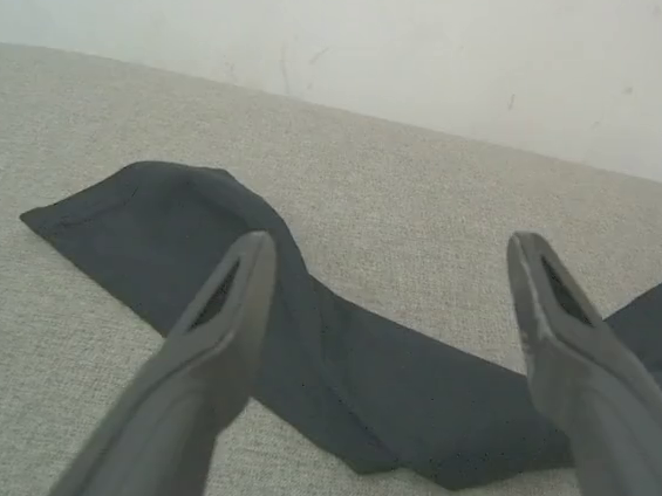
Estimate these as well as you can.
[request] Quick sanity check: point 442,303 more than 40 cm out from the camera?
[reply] No
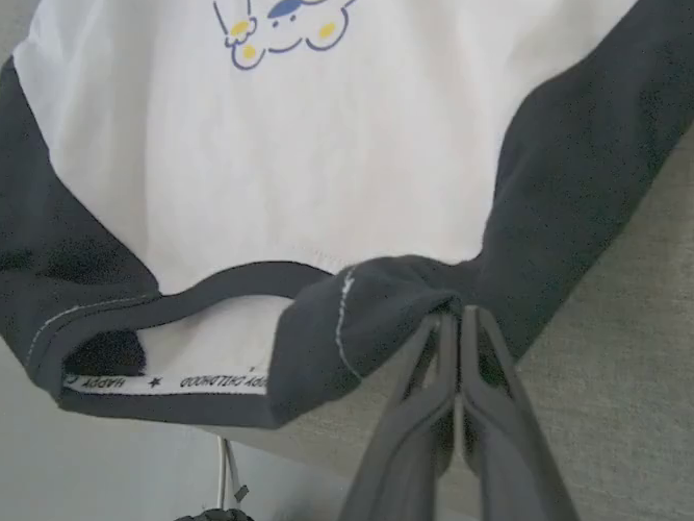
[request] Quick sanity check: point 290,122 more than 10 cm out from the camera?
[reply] Yes
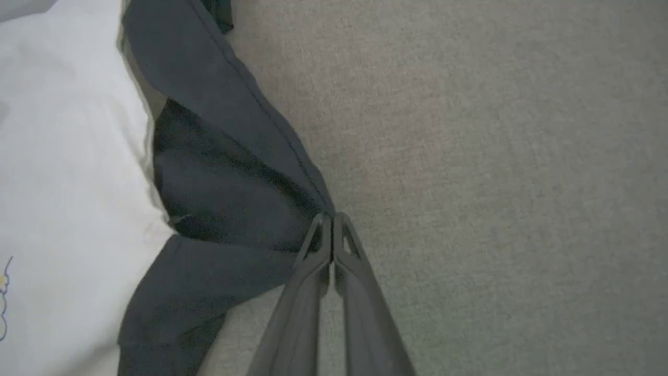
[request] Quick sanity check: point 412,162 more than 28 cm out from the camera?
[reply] No
